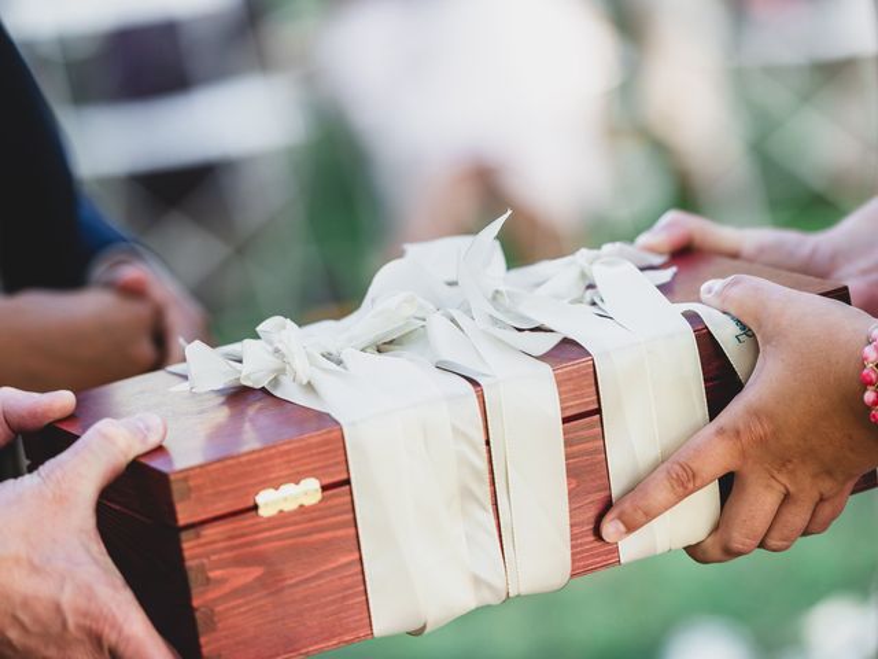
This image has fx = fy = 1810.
Between the brass latch on box and the wooden box lid, the one that would be longer end to end is the wooden box lid.
Along the camera's viewing axis, the wooden box lid is 78 cm out.
The actual distance between the wooden box lid at (295,434) and the brass latch on box at (288,497) is close to 3 cm.
